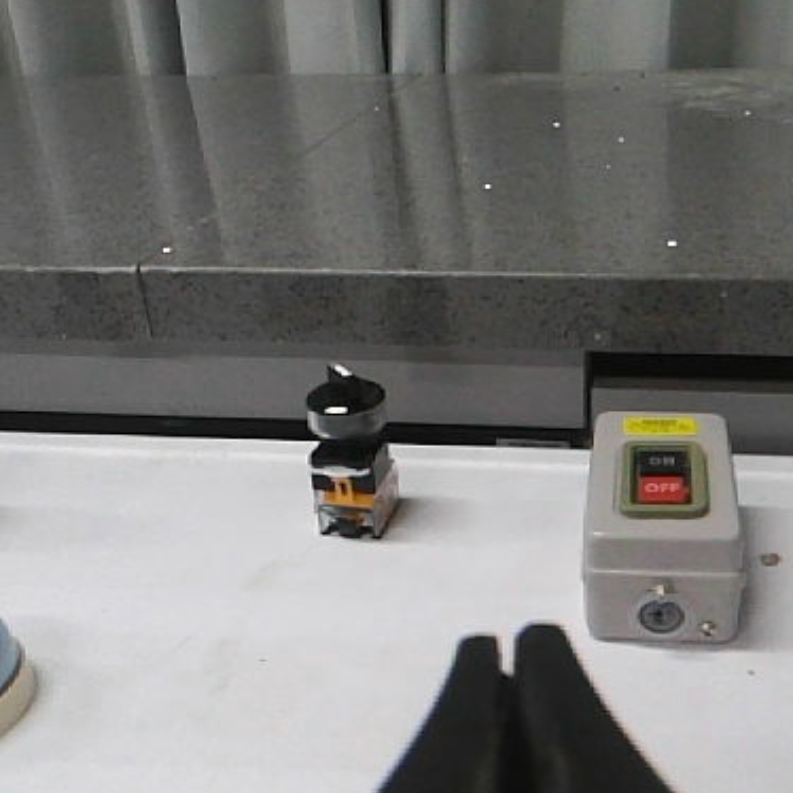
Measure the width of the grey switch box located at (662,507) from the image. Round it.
6 cm

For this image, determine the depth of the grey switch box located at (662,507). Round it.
39 cm

